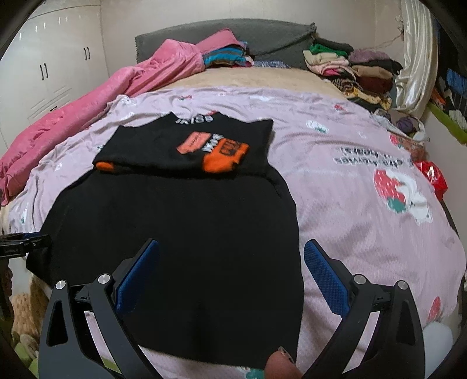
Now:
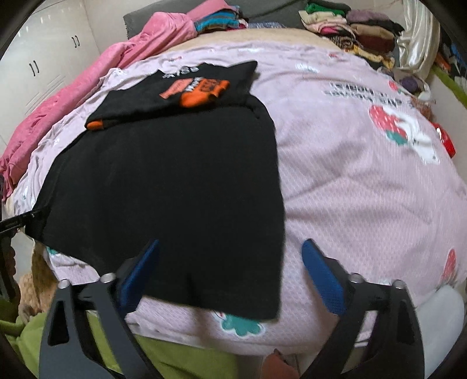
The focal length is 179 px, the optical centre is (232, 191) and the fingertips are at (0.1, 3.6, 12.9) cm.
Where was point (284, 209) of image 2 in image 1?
[303, 289]
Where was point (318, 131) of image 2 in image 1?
[334, 214]
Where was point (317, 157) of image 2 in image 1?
[333, 243]
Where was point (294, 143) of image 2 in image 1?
[312, 226]
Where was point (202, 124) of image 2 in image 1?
[227, 198]
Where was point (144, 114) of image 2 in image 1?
[161, 170]
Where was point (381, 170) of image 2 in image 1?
[382, 246]
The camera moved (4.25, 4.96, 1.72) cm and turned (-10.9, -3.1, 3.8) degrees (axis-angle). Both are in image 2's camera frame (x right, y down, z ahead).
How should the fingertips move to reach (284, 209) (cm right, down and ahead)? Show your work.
In image 1: (303, 289)
Lens distortion: too large to triangulate
Estimated depth ≈ 13.9 cm
Right of the camera ≈ 4.2 cm
Down from the camera ≈ 1.4 cm
From the fingertips = (right, down, depth) − fingertips = (4.2, 1.4, 13.9) − (0.1, 3.6, 12.9) = (4.1, -2.2, 1.0) cm
Between the fingers? no
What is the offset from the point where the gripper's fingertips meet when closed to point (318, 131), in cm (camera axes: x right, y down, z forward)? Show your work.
In image 1: (334, 214)
Lens distortion: too large to triangulate
Estimated depth ≈ 17.3 cm
Right of the camera ≈ 9.6 cm
Down from the camera ≈ -6.7 cm
From the fingertips = (right, down, depth) − fingertips = (9.6, -6.7, 17.3) − (0.1, 3.6, 12.9) = (9.5, -10.3, 4.4) cm
Between the fingers? no
